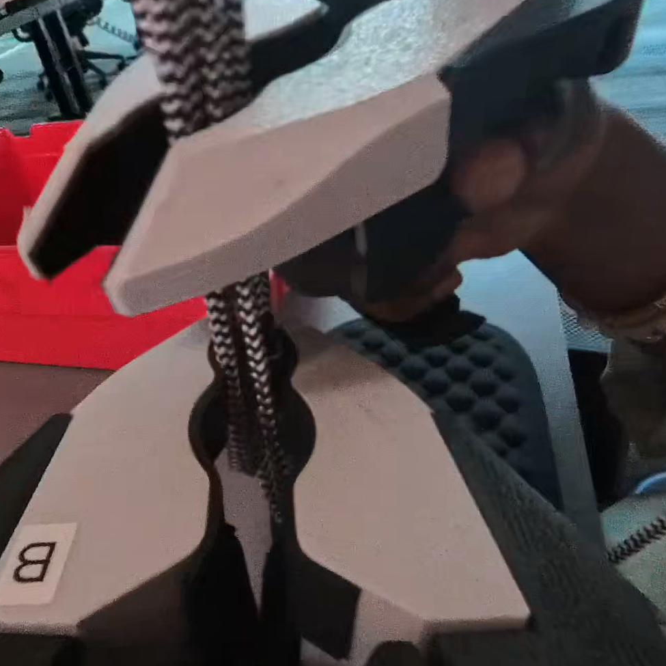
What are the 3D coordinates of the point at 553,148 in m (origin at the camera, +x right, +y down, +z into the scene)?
(0.056, -0.048, 0.159)

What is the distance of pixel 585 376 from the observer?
1.355 feet

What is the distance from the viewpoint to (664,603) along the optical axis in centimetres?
22.3

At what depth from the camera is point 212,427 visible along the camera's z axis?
3.76 inches

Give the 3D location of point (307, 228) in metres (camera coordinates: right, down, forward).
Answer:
(-0.005, -0.015, 0.080)

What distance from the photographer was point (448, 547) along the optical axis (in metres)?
0.07

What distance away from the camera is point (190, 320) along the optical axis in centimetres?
30.3

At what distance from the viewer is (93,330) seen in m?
0.33

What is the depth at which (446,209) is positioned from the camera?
0.404 ft

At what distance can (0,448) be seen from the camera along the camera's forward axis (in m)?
0.30

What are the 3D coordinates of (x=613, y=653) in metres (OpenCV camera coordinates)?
(0.030, 0.035, 0.063)

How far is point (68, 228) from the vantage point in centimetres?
8.9
